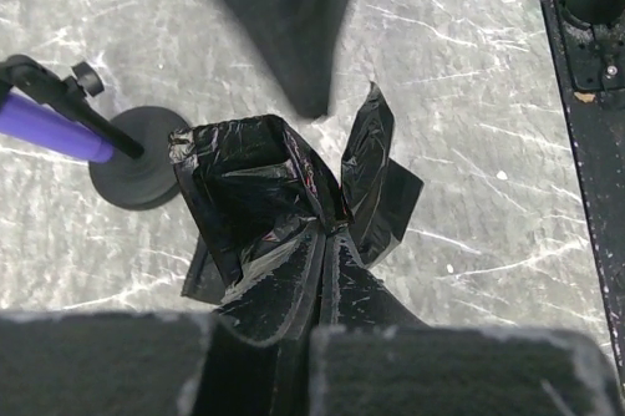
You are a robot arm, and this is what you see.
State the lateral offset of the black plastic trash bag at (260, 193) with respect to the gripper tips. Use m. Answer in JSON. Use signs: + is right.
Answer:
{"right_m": -0.019}
